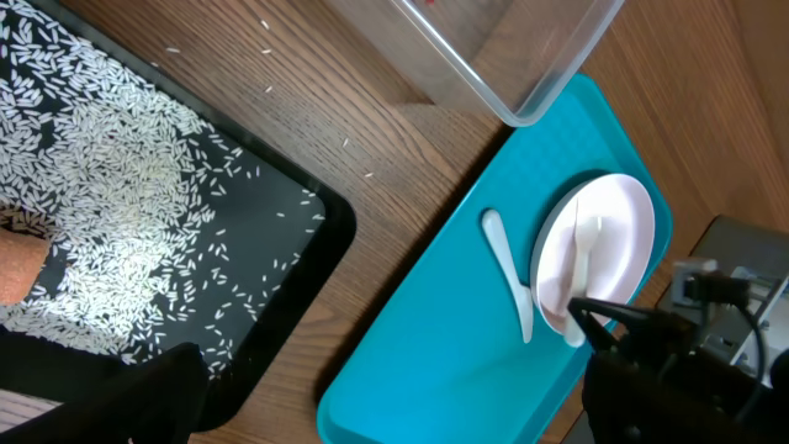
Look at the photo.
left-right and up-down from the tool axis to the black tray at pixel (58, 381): 0.197 meters to the left / 0.113 meters down
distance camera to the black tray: 0.232 meters
